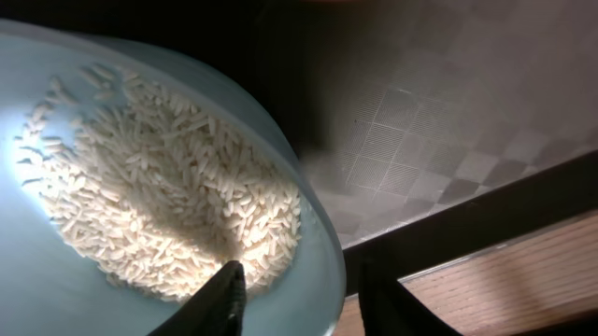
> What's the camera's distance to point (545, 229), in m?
0.107 metres
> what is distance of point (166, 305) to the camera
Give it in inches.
4.7 inches
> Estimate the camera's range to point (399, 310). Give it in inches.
2.5 inches
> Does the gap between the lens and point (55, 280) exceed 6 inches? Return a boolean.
false
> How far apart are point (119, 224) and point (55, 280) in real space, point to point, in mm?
37 millimetres
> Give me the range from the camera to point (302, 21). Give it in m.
0.083 metres
